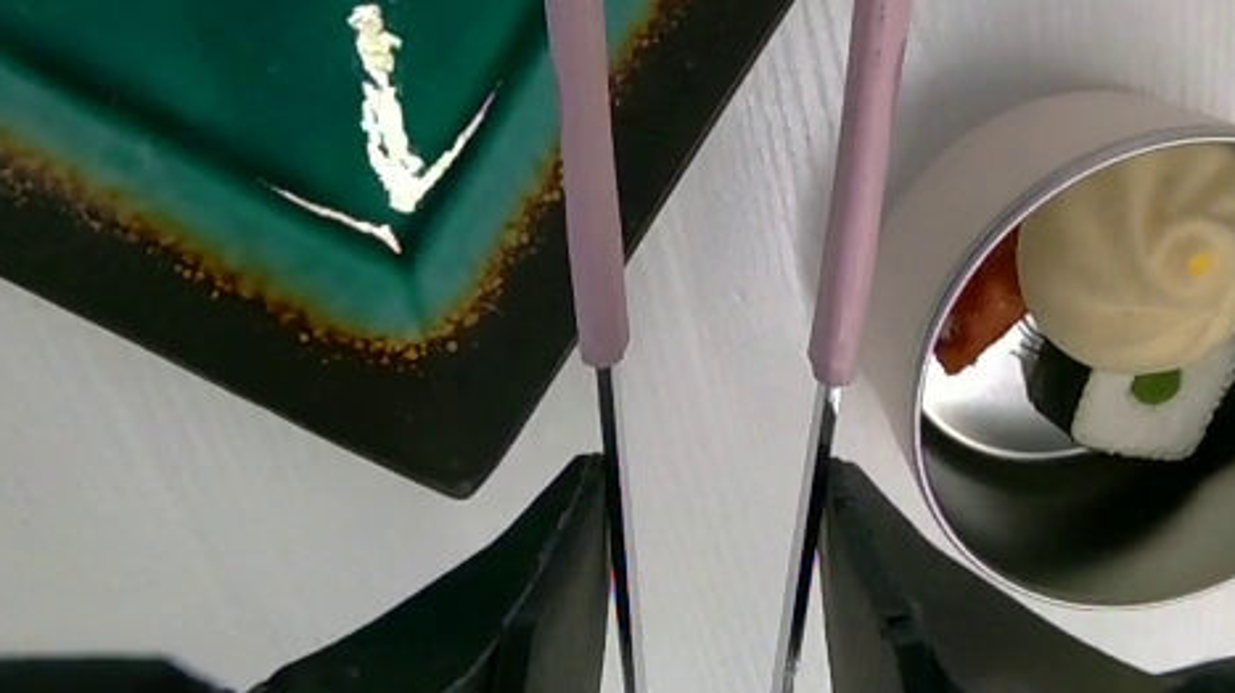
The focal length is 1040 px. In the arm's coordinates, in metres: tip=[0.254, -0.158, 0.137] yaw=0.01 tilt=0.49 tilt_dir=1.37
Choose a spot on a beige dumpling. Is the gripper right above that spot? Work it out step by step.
Beige dumpling: pixel (1151, 257)
Spot straight below the gripper: (672, 238)
Gap right in the image: about 0.099 m
Gap up in the image: about 0.011 m
Image right, in the arm's axes = (cos(yaw), sin(yaw)) = (cos(0.01), sin(0.01)) = (1.000, 0.010)
Image up, in the arm's axes = (-sin(yaw), cos(yaw)) = (-0.010, 1.000)
Move = gap right * image right + gap up * image up = 0.099 * (1.000, 0.010) + 0.011 * (-0.010, 1.000) = (0.099, 0.012) m
Goal = tip + move = (0.254, -0.158) + (0.099, 0.012) = (0.353, -0.146) m
Distance to move = sqrt(0.099^2 + 0.012^2) = 0.100 m
Lined up (within 0.02 m)? 0.100 >= 0.02, so no
